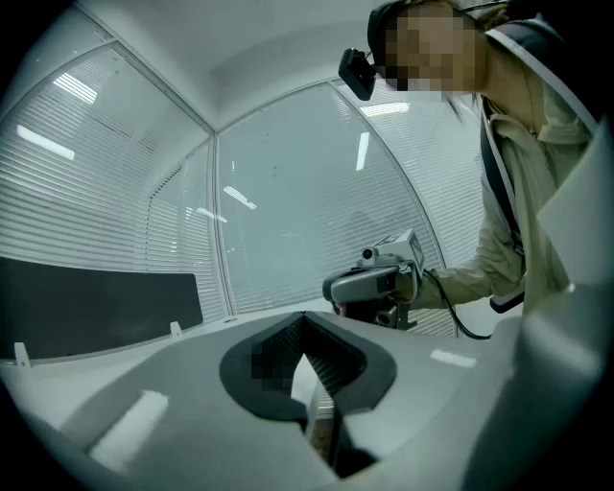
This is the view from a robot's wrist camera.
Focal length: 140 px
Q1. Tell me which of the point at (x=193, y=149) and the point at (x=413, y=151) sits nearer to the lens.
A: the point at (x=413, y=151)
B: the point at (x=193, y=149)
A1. A

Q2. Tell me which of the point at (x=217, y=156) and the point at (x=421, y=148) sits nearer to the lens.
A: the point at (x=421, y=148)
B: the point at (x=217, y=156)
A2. A

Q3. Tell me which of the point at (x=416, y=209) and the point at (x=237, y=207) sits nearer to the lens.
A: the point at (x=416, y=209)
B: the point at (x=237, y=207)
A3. A

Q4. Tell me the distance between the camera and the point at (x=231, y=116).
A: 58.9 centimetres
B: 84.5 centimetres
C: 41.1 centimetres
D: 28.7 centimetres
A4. B

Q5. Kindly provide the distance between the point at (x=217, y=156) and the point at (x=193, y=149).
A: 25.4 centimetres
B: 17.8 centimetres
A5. A

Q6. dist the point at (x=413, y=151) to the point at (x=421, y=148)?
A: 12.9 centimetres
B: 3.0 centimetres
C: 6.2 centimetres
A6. C

